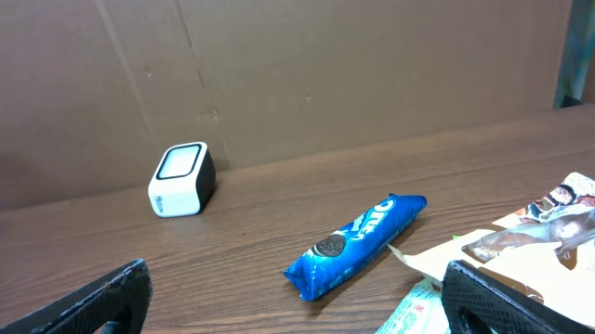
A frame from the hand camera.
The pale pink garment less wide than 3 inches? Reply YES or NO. No pale pink garment in this image
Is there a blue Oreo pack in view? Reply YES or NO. YES
